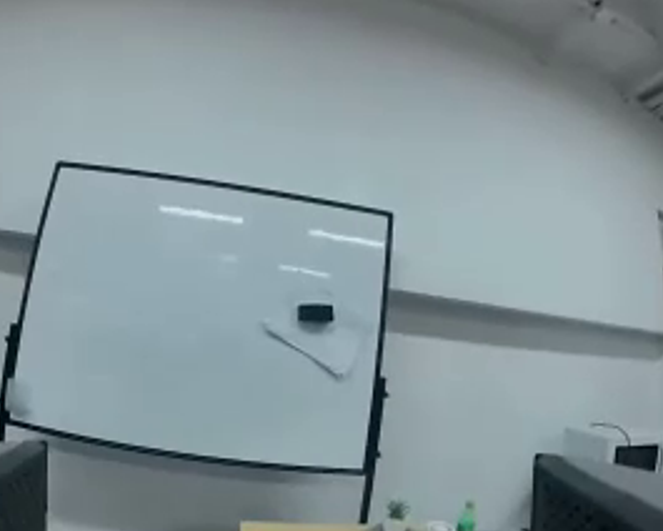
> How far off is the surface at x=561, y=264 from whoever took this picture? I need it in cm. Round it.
about 180 cm
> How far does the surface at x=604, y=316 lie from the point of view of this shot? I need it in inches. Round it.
about 72 in
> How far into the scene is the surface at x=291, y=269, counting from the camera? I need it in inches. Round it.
about 48 in
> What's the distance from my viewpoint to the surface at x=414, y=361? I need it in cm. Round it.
about 164 cm
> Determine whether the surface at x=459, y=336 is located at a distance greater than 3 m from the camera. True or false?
false
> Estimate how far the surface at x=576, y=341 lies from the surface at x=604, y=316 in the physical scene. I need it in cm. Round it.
about 21 cm
